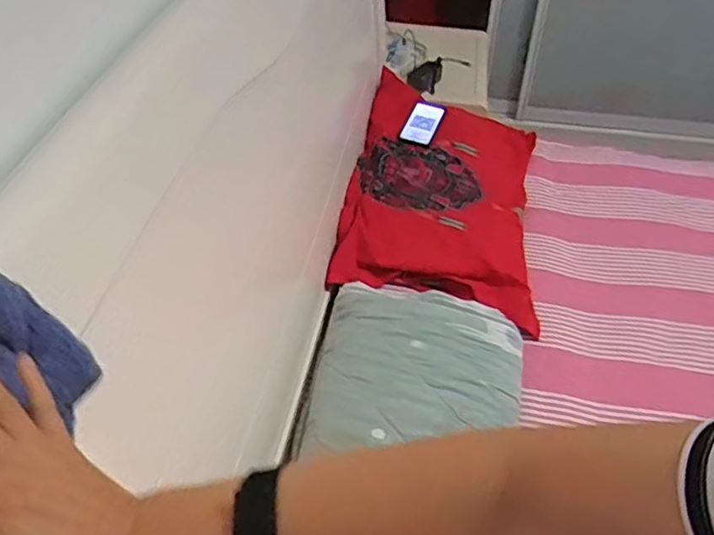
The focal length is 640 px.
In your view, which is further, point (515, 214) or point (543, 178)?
point (543, 178)

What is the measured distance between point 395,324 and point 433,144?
0.652 metres

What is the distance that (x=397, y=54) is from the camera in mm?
2062

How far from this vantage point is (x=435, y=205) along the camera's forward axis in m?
1.320

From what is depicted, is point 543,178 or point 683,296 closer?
point 683,296

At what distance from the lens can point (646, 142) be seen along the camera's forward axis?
97.74 inches

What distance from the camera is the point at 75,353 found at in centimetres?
42.3

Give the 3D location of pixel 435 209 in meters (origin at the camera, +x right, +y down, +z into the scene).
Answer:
(0.161, -0.119, 1.304)

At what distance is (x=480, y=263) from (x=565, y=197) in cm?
43.6

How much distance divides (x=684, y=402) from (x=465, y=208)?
0.558 m

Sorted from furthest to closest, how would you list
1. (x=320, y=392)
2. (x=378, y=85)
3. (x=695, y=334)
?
(x=378, y=85)
(x=695, y=334)
(x=320, y=392)

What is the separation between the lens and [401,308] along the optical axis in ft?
3.449

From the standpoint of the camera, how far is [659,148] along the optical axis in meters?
2.438

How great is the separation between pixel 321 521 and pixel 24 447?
0.165 m

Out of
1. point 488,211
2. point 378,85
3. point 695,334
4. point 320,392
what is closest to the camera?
point 320,392

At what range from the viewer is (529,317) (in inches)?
46.83

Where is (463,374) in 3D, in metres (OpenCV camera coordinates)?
(0.162, 0.162, 0.963)

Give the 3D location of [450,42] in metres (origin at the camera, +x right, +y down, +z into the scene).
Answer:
(0.323, -0.777, 2.197)

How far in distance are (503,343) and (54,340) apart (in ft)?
2.520

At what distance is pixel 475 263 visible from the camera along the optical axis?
121.5 cm

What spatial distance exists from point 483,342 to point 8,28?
101.1cm

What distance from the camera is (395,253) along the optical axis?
1.189 meters
